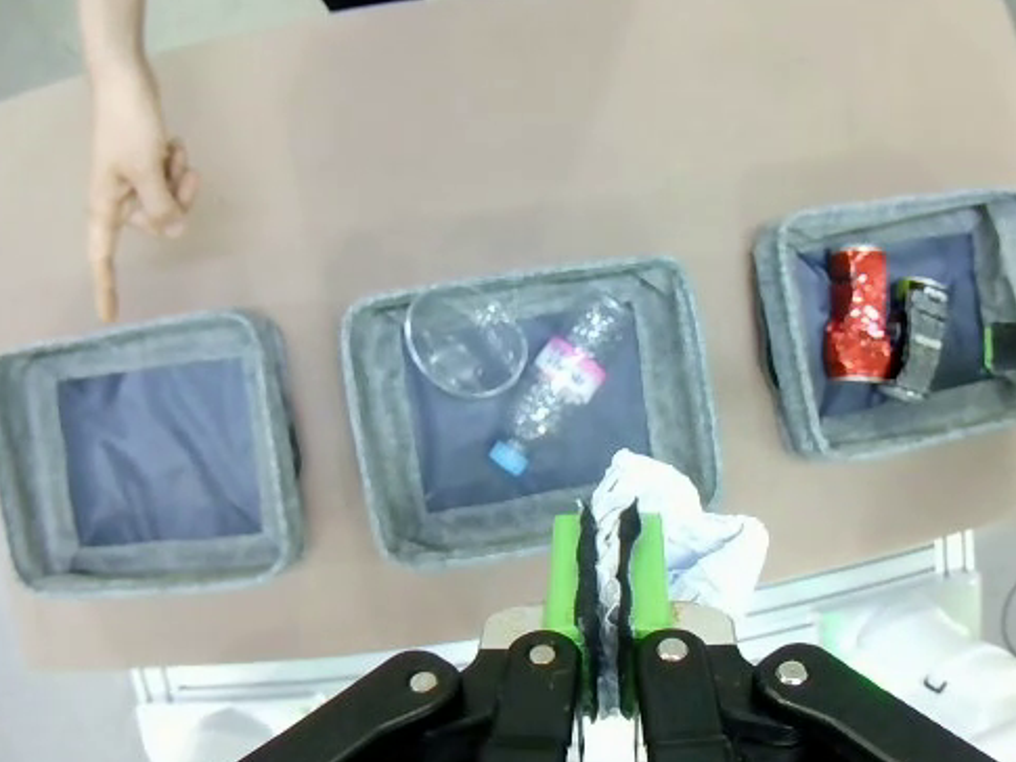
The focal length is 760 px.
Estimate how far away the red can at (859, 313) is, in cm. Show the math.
Physical size ≈ 12.3 cm
Edges: (859, 245), (859, 382)
Size in the image = 382 − 245 = 137 px
Distance = focal length × physical size ÷ size in the image = 760 × 12.3 ÷ 137 = 68.2 cm
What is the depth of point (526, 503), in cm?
66.6
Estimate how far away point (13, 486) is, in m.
0.567
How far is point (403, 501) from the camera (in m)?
0.646
